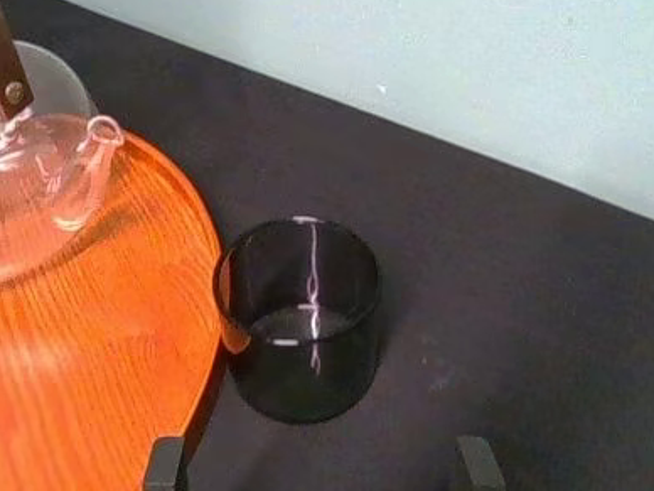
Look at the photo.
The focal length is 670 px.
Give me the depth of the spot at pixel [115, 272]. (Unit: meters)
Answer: approximately 0.33 m
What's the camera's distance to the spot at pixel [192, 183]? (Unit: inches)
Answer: approximately 15 in
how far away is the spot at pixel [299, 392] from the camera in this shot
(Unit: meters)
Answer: approximately 0.26 m
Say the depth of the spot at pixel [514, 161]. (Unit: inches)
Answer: approximately 16 in
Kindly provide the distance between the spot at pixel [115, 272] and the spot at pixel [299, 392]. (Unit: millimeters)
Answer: approximately 129 mm
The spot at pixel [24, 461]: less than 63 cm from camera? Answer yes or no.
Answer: yes
